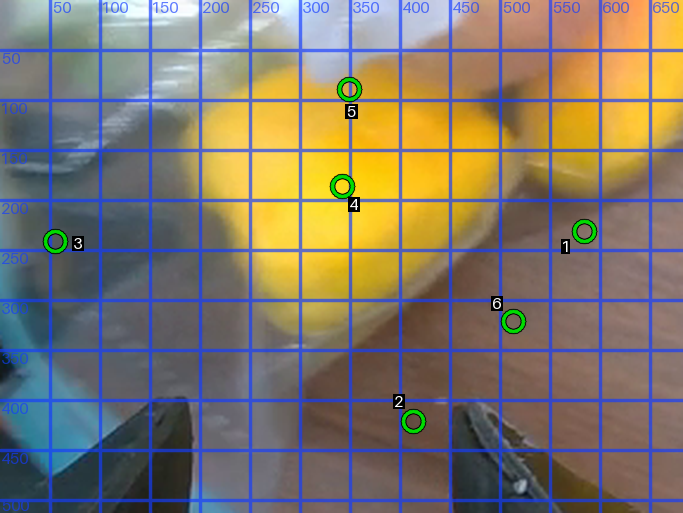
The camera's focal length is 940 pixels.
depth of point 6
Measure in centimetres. 30.5 cm.
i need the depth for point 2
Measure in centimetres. 30.9 cm.
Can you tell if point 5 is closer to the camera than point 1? Yes.
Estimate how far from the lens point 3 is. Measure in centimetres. 20.6 cm.
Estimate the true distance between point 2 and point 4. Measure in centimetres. 10.1 cm.
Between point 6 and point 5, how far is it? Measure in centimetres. 10.2 cm.
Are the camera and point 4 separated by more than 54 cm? No.
